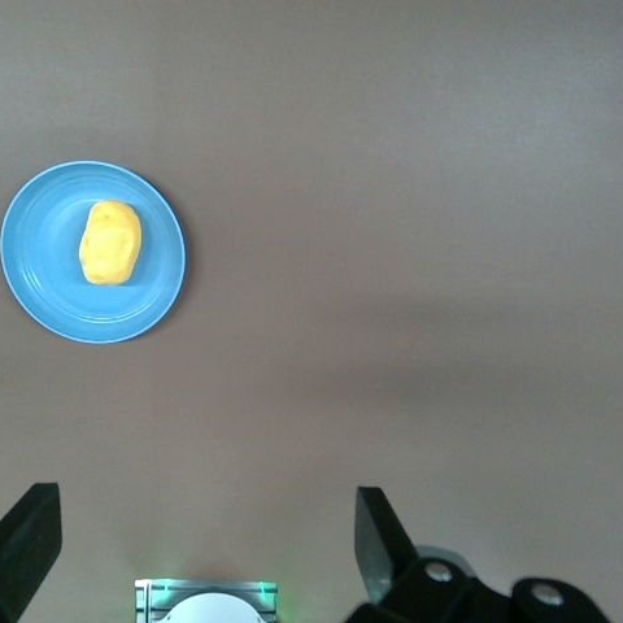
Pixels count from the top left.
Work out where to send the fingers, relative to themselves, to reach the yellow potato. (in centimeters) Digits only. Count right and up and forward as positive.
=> [-12.3, +9.3, +35.9]
